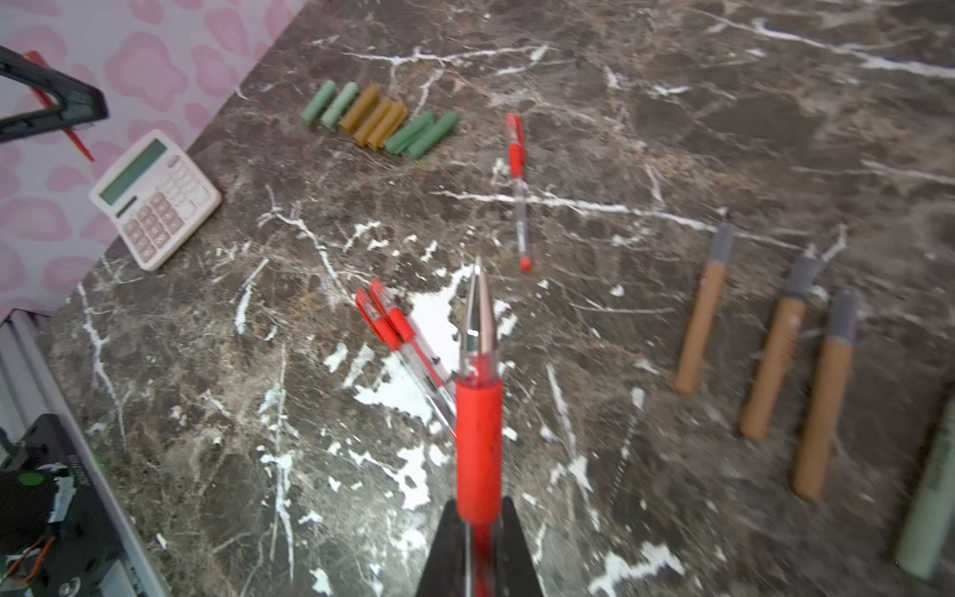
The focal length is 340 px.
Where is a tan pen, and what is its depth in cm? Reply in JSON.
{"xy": [714, 272], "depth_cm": 21.6}
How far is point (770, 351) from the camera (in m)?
0.194
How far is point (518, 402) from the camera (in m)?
0.233
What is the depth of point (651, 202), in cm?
25.4
